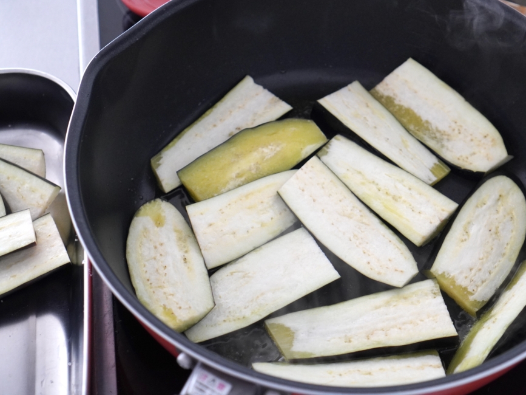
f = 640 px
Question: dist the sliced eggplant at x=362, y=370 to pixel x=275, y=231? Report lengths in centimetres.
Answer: 8.6 cm

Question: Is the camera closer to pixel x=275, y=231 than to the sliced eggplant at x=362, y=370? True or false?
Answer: False

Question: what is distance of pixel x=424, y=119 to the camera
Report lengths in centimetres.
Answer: 37.4 cm

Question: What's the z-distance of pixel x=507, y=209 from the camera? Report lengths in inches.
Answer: 13.5 in

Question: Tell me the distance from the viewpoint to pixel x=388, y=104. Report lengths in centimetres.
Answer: 37.8 cm

